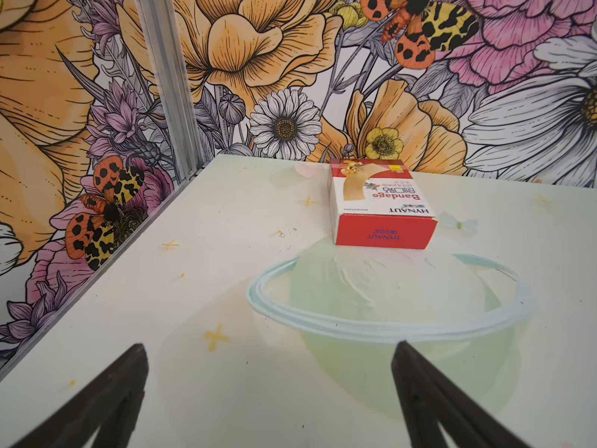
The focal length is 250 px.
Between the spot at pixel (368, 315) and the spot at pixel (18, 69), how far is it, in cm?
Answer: About 39.5 cm
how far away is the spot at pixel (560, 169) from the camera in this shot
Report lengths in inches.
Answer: About 16.8 in
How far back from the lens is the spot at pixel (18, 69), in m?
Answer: About 0.207 m
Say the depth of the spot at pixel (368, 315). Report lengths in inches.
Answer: About 9.6 in
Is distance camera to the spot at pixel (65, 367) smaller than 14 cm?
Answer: No
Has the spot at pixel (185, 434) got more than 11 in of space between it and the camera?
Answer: No
